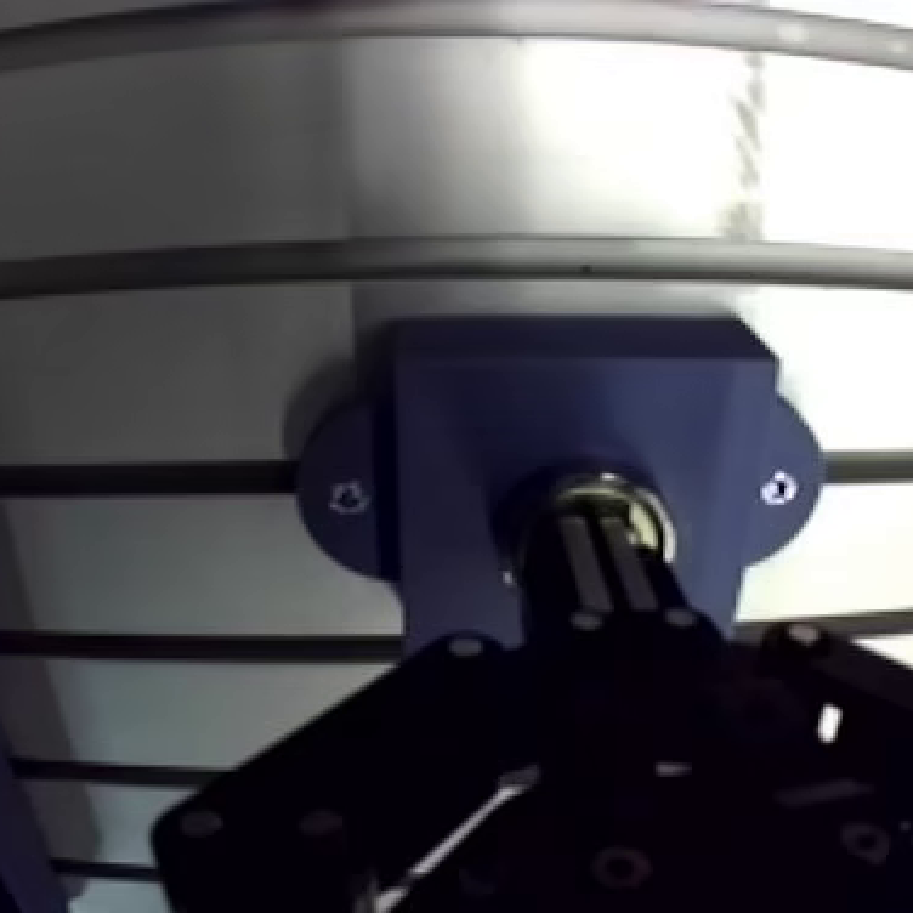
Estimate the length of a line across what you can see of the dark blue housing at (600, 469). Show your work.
Real size ≈ 11.7 cm
Endpoints: (297, 493), (820, 453)
Size in pixels = √((820 − 297)² + (493 − 453)²) = 525 px
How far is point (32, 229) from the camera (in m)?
0.180
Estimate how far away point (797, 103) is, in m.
0.169
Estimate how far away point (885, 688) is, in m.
0.116
